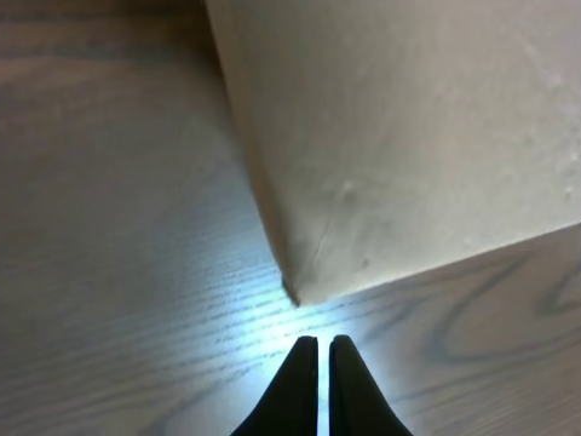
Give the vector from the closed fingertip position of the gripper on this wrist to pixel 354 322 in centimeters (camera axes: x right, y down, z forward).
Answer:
(3.5, 3.4, 15.8)

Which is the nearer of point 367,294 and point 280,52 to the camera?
point 280,52

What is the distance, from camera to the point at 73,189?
0.21 m

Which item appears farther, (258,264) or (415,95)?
(258,264)

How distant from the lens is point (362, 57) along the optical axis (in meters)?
0.11

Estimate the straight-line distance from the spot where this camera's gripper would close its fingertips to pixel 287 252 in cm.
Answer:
3.6

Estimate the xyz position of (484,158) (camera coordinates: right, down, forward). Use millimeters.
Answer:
(64, -20, 125)

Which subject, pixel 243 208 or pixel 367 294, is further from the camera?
pixel 367 294

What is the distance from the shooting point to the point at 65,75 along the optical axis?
0.637 feet

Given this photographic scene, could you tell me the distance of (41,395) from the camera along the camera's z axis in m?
0.23

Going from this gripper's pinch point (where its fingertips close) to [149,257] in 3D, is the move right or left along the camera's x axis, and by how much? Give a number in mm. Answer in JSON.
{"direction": "left", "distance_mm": 83}

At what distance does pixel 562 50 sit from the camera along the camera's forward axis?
0.12m

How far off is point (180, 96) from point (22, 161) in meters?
0.08

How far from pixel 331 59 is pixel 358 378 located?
0.276ft

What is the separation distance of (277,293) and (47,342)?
0.13 meters

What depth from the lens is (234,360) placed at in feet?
0.80

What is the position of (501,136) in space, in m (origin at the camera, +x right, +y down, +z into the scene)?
(0.070, -0.027, 0.124)

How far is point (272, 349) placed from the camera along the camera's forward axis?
0.25 m

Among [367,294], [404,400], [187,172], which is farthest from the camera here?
[404,400]

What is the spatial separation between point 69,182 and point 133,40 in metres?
0.08

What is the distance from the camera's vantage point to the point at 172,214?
21.8 centimetres

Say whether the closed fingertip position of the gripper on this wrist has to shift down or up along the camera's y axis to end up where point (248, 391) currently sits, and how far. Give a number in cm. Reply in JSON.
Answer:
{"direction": "down", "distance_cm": 7.6}

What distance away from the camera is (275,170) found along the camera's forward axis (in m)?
0.12

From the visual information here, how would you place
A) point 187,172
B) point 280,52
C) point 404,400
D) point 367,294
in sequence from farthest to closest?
point 404,400, point 367,294, point 187,172, point 280,52

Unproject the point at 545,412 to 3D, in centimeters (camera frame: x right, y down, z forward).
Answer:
(21.1, 16.1, 30.7)

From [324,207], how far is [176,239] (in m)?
0.13

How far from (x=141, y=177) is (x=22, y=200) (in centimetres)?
5.6
